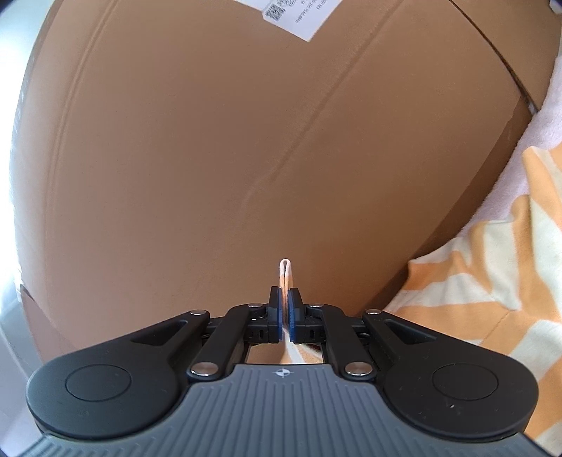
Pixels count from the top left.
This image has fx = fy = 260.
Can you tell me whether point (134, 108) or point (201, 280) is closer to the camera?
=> point (134, 108)
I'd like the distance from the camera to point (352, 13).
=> around 6.1 inches
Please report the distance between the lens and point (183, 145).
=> around 7.6 inches
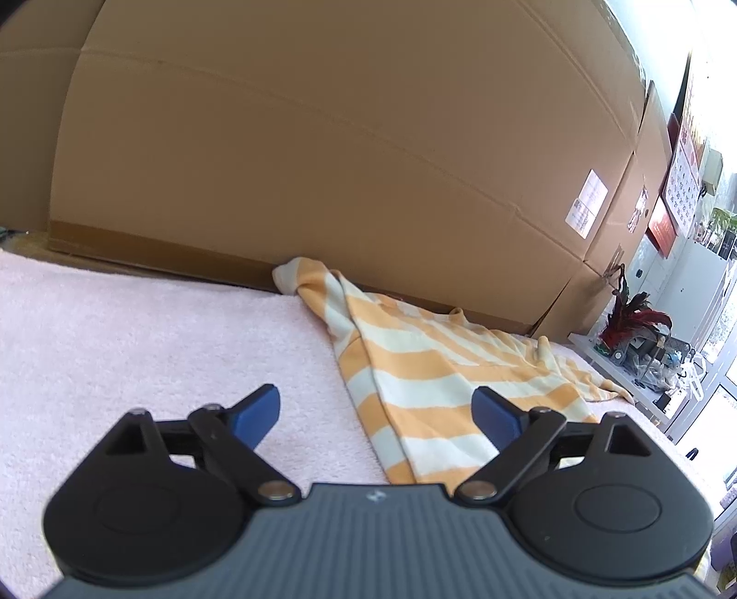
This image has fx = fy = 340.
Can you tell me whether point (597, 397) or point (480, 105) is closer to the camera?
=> point (480, 105)
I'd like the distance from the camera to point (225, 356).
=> around 7.8 inches
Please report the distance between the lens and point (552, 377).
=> around 13.6 inches
